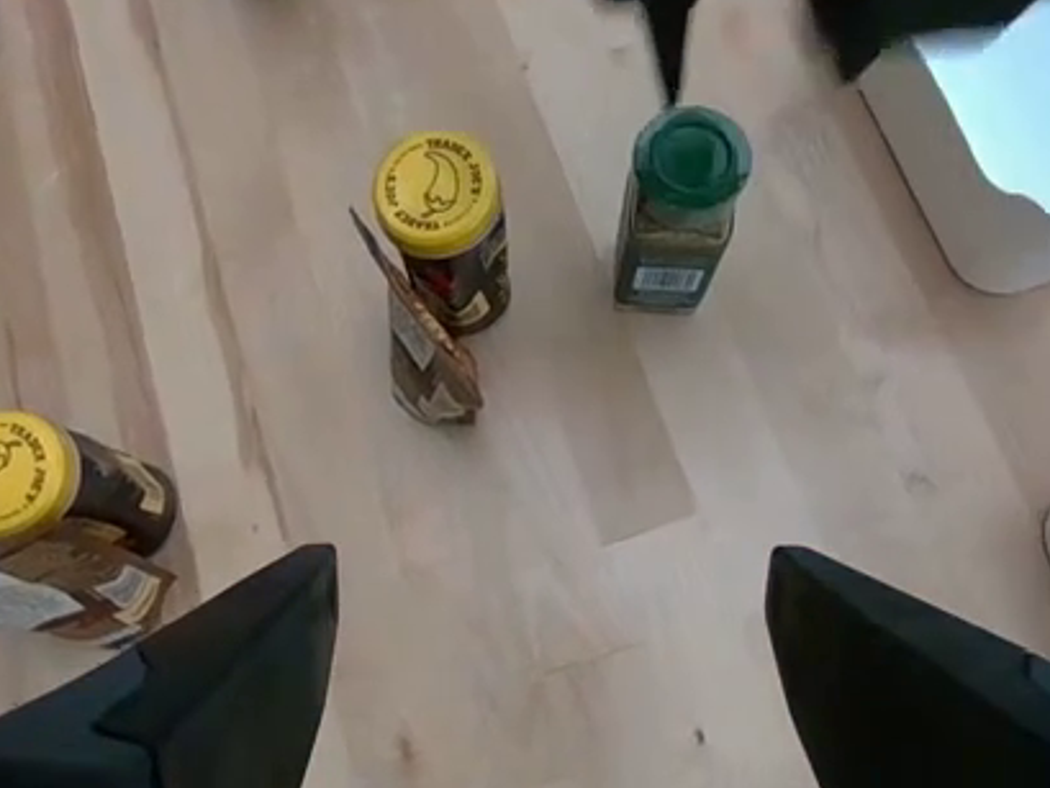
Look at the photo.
Determine whether the yellow-lidded jar at column 437, row 201 is narrower than 3 cm.
1: No 2: Yes
1
I'd like to know the width of the green-lidded jar at column 689, row 170.
1: 6.0 cm 2: 4.1 cm
2
Can you tell how far the yellow-lidded jar at column 437, row 201 is from the camera?
1: 31.4 cm 2: 51.0 cm
1
